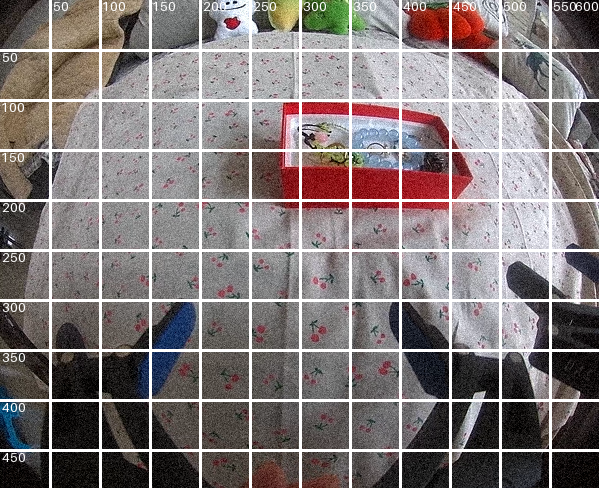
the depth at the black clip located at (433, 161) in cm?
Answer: 17.7cm.
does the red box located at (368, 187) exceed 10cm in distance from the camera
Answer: Yes.
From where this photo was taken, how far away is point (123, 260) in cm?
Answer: 19.1cm.
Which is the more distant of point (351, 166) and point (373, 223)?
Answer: Point (373, 223).
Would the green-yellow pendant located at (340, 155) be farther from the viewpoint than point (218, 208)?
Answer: No.
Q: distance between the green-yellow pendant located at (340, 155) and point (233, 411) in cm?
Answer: 21.0cm.
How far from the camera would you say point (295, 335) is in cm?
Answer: 16.2cm.
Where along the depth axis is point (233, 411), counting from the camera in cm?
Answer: 13.1cm.
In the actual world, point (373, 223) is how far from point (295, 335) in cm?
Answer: 12.0cm.
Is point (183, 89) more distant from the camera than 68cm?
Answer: No.
